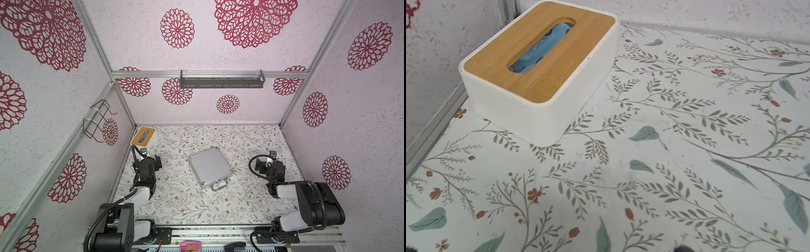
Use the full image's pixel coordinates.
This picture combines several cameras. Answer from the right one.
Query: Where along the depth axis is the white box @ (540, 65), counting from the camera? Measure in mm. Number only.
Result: 266
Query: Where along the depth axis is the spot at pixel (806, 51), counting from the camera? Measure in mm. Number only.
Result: 393
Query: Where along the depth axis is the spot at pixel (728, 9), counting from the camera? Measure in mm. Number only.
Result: 437
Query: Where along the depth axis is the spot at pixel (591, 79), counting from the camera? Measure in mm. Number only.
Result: 303
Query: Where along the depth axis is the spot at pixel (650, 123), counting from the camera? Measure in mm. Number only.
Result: 304
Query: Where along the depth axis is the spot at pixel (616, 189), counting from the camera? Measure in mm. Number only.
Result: 253
